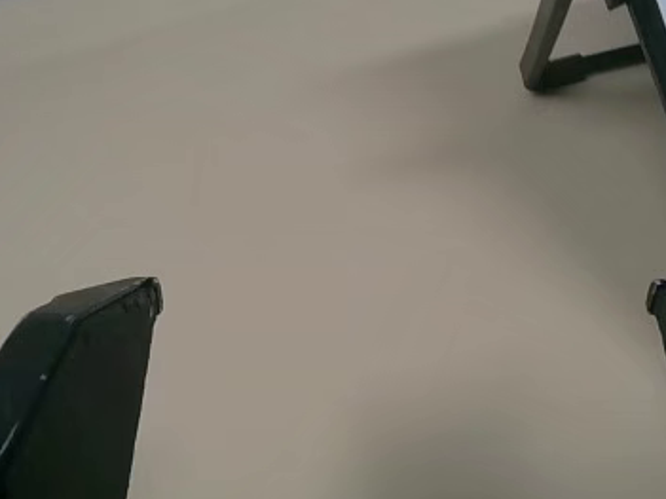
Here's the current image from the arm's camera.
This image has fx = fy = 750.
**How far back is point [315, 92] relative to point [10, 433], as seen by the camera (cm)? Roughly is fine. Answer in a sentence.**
The front-to-back separation from point [10, 433] back to point [315, 92] is 26 centimeters.

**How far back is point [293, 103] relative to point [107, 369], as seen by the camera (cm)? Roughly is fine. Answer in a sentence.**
The front-to-back separation from point [107, 369] back to point [293, 103] is 24 centimeters.

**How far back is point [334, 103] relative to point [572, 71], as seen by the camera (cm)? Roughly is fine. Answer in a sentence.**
The front-to-back separation from point [572, 71] back to point [334, 103] is 4 centimeters.

